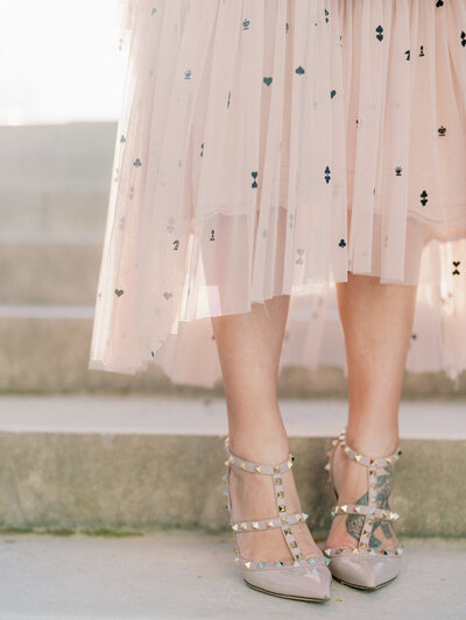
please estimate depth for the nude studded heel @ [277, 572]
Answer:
Roughly 1088 mm
